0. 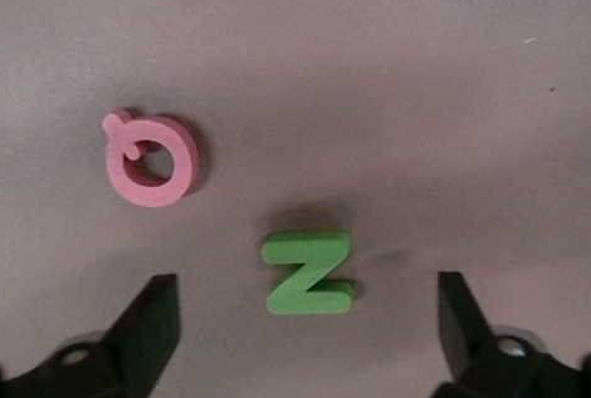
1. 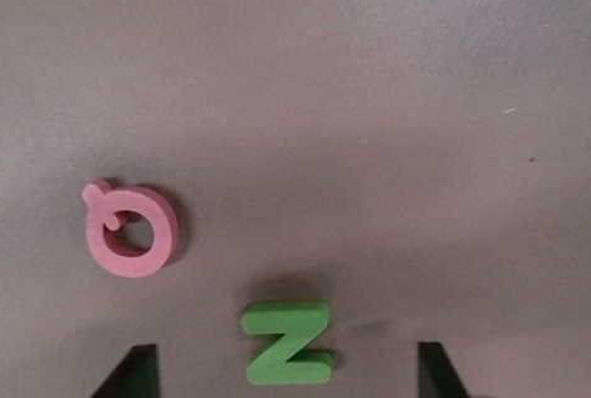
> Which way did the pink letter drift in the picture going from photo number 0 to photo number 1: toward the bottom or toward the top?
Toward the bottom.
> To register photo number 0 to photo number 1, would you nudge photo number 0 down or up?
Down.
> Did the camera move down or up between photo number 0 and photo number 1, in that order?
Up.
